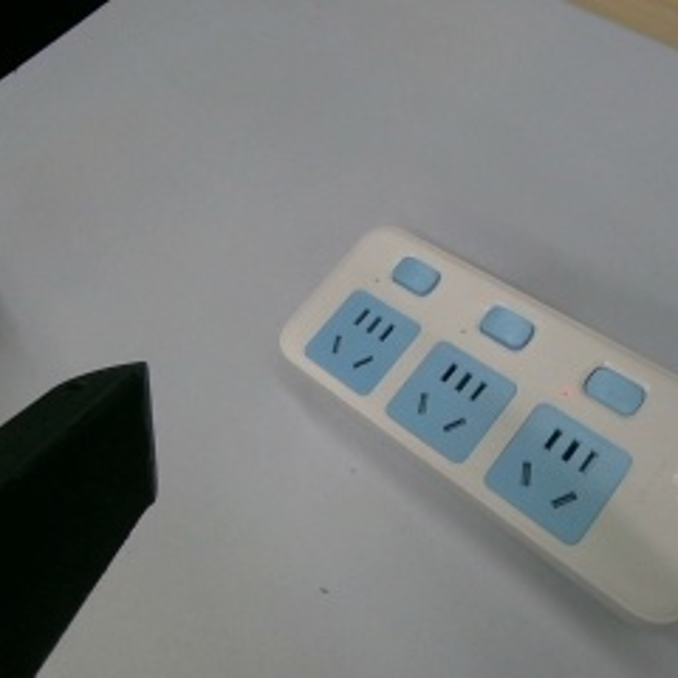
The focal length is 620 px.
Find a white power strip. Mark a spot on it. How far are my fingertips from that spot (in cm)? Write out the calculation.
Where the fingertips would meet: pixel (423, 374), depth ≈ 11.2 cm
White power strip: pixel (572, 436), depth ≈ 19.5 cm
Ahead = object depth − fingertip depth = 19.5 − 11.2 = 8.3 cm
Right of the fingertips ≈ 5.4 cm
Down from the fingertips ≈ 2.5 cm
Straight-line distance = √(ahead² + right² + down²) = √(8.3² + 5.4² + 2.5²) = 10.2 cm
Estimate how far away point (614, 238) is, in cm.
25.5
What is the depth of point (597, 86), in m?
0.295
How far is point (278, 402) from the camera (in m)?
0.262
